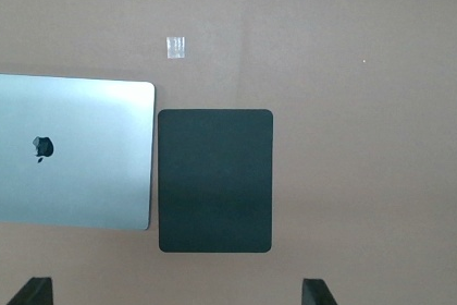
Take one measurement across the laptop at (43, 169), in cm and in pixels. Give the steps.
Actual span ≈ 20.9 cm
Edge pixels: (41, 223), (49, 77)
Span in pixels = √((49 - 41)² + (223 - 77)²) = 146 px
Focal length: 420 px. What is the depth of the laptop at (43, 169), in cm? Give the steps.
Distance from the camera = focal length × actual span / span in pixels = 420 × 20.9 / 146 = 60.1 cm
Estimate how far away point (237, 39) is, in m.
0.583
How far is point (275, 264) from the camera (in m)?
0.615
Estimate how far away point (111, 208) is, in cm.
59.9
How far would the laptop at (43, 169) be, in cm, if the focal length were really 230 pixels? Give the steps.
Distance from the camera = focal length × actual span / span in pixels = 230 × 20.9 / 146 = 32.9 cm
